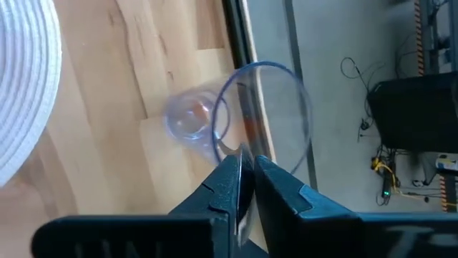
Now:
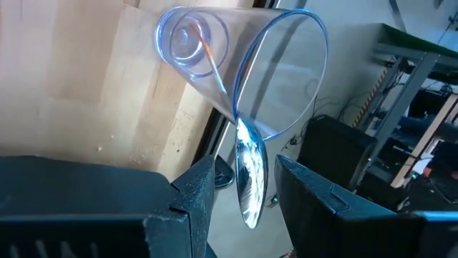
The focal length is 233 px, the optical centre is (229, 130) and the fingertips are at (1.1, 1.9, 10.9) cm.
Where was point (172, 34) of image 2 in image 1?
[177, 120]
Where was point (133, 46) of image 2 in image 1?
[159, 143]
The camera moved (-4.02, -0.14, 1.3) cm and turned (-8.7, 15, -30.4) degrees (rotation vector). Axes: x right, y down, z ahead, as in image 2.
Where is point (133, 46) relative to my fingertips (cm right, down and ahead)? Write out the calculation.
Match in image 1: (159, 143)
Lens distortion: small
Corrected for the turn = (159, 143) rotated by (8.7, -15, 30.4) degrees = (100, 48)
Parallax in x = 100 - 133 = -33 px
Pixels from centre = 100 - 229 = -129 px
Depth = (focal length * move right - pixels from centre * move ahead) / parallax = (233 * (-4.02) - (-129) * 1.3) / (-33) = (-936.66 - (-167.7)) / (-33) = -768.96 / (-33) = 23.3 cm
Right of the camera = (x - centre x) * depth / focal length = (133 - 229) * 23.3 / 233 = -9.6 cm
Down from the camera = (y - centre y) * depth / focal length = (46 - 130) * 23.3 / 233 = -8.4 cm
Offset = (right, down, depth) - fingertips = (-9.6, -8.4, 23.3) - (1.1, 1.9, 10.9) = (-10.7, -10.3, 12.4) cm
If I closed now, would that point be between the fingertips? no
